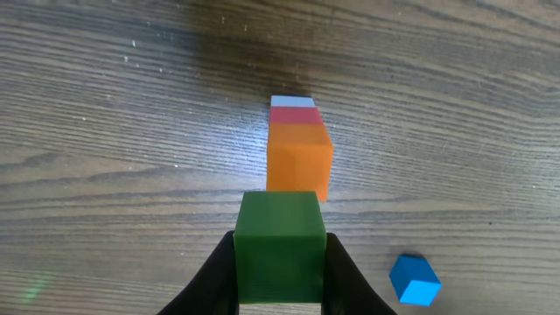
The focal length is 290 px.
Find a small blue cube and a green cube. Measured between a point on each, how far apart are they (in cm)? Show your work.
Small blue cube: at (414, 280), depth ≈ 22.0 cm
Green cube: at (280, 232), depth ≈ 8.3 cm
Difference in the image plane ≈ 12.7 cm
Depth difference = 22.0 - 8.3 = 13.7 cm
Straight-line distance = √(difference in the image plane² + depth difference²) = √(12.7² + 13.7²) = 18.7 cm
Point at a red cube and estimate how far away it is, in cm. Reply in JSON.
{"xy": [291, 114], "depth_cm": 14.4}
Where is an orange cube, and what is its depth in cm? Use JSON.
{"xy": [298, 157], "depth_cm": 11.2}
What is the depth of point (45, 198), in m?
0.21
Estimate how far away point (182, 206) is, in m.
0.22
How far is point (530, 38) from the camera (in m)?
0.17
